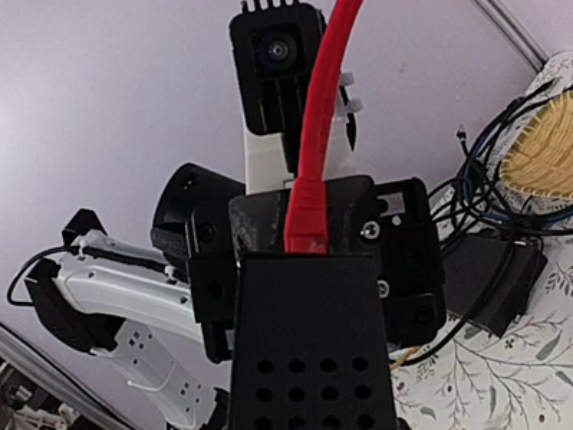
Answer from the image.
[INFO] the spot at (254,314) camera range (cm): 10.1
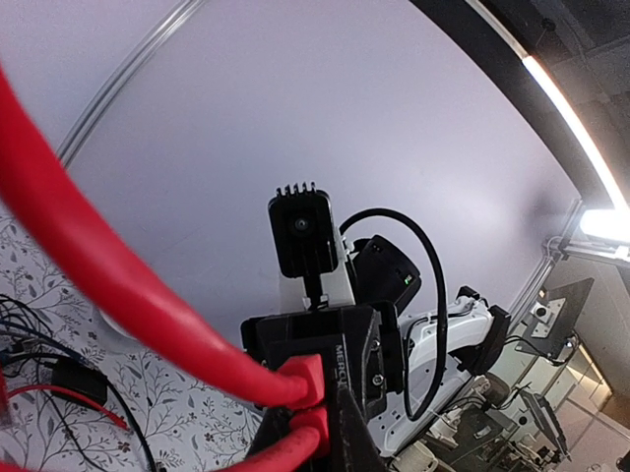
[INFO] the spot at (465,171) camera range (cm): 69.3
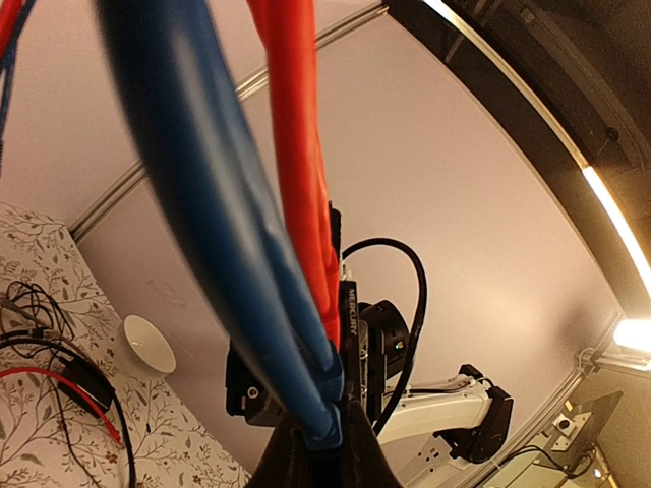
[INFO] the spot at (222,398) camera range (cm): 63.4
